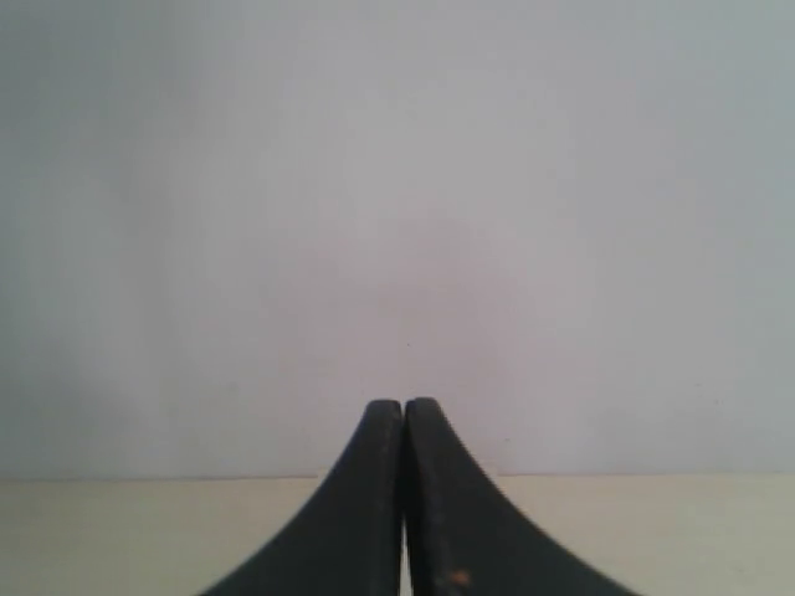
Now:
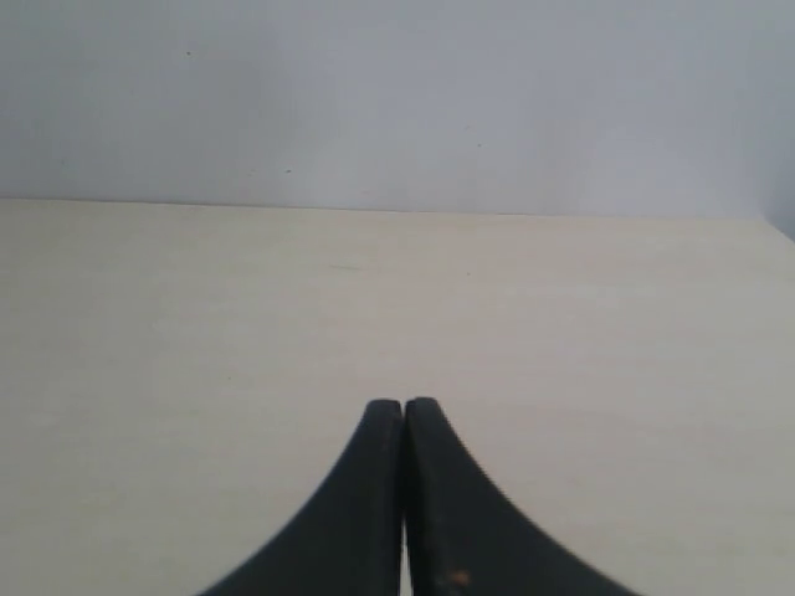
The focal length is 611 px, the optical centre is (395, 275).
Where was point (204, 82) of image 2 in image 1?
[424, 367]
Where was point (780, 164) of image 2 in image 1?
out of view
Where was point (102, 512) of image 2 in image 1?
out of view
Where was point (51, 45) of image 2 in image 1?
[299, 351]
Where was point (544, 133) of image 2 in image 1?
[793, 385]
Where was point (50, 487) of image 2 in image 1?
out of view
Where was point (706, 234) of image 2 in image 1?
out of view
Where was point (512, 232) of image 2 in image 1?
[776, 501]
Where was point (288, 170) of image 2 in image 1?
[508, 439]
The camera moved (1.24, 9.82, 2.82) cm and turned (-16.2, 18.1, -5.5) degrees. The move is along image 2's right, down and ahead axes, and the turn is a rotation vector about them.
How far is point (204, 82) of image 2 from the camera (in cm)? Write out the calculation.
Same point in image 1: (424, 367)
Lens distortion: small
With the camera's turn undone = (424, 367) rotated by (16.2, -18.1, 5.5) degrees = (225, 185)
Parallax in y = 185 − 82 = 103 px
Pixels from centre = 185 − 275 = -90 px
Depth = (focal length × move down − pixels from centre × move ahead) / parallax = (611 × 9.82 − (-90) × 2.82) / 103 = (6000.02 − (-253.8)) / 103 = 6253.82 / 103 = 60.7 cm
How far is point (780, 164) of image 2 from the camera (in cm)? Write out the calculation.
Same point in image 1: out of view, so can't triangulate
Estimated depth ≈ 66.0 cm
